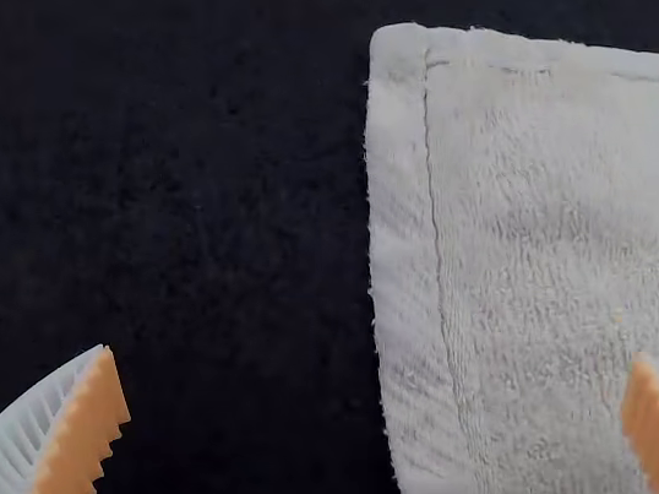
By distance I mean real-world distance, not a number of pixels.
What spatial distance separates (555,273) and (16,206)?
121 mm

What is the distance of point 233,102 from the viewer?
0.150 metres

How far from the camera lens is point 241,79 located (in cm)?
15.3

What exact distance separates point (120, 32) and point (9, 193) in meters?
0.051

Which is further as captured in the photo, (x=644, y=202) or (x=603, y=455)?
(x=644, y=202)

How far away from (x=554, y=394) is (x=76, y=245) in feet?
0.339

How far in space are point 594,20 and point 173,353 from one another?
136mm

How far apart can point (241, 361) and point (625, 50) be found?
0.124 m

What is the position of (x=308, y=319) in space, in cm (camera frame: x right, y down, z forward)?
(-0.4, 1.4, 13.0)

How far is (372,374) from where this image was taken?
12.5 centimetres

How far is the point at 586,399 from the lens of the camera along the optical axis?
122 mm

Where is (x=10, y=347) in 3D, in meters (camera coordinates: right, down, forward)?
(-0.069, 0.021, 0.127)

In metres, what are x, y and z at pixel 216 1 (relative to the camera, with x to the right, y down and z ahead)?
(-0.031, -0.064, 0.164)

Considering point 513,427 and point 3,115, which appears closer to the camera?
point 513,427

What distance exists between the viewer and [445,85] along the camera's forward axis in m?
0.152

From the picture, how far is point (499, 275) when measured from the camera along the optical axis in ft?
0.434

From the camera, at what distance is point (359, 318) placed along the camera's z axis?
0.426ft

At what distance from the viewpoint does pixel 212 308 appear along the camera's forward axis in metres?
0.131

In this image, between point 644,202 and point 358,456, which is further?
point 644,202

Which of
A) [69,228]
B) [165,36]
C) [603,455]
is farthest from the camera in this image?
[165,36]

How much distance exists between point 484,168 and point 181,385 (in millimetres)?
77

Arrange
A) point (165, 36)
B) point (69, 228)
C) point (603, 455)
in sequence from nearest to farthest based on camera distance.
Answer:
point (603, 455) < point (69, 228) < point (165, 36)

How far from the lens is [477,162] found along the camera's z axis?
5.63 inches
